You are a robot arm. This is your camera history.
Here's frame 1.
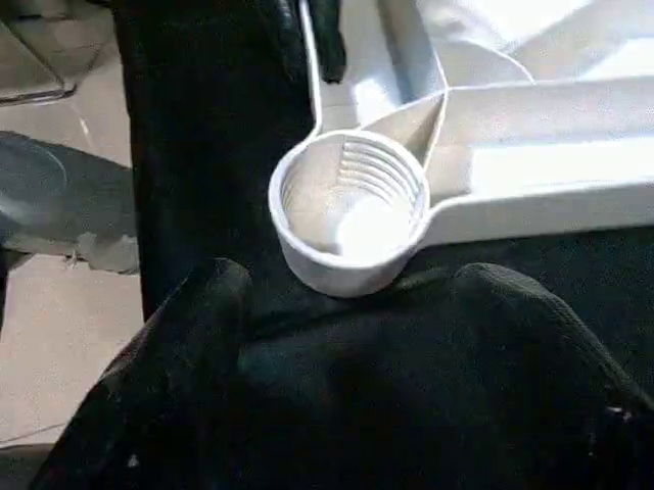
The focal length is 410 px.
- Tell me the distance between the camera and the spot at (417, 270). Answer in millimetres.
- roughly 161 millimetres
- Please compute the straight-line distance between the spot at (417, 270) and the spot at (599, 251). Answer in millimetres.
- roughly 77 millimetres
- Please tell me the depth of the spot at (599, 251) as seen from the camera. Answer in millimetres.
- roughly 166 millimetres
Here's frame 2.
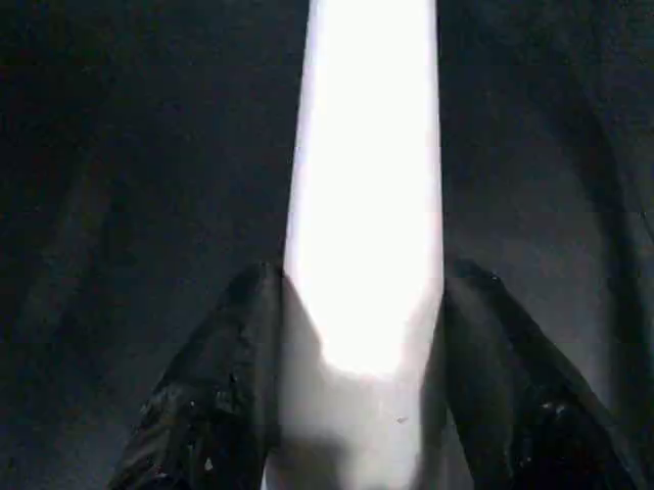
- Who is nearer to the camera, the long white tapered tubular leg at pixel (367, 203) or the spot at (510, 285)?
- the long white tapered tubular leg at pixel (367, 203)
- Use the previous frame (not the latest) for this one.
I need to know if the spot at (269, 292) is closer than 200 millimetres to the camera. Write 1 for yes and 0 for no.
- 1
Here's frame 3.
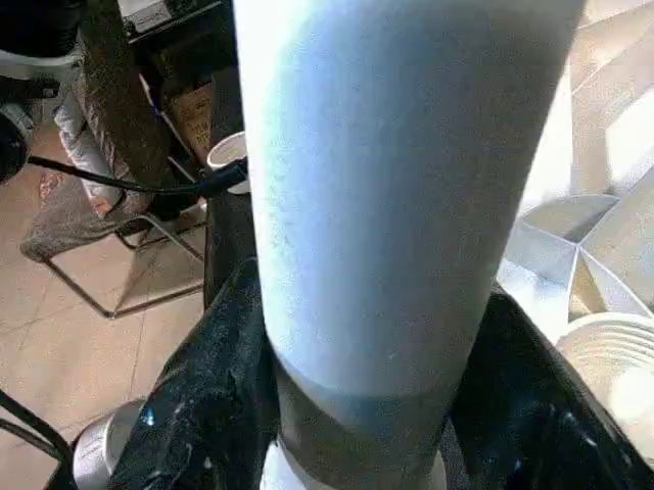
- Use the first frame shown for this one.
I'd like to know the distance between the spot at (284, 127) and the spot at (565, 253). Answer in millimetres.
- roughly 135 millimetres
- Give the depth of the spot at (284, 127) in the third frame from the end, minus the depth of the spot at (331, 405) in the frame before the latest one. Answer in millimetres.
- 110 millimetres
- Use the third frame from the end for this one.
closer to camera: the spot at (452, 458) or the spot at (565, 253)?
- the spot at (452, 458)
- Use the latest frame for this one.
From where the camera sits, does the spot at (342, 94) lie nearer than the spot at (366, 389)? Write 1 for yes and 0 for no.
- 1
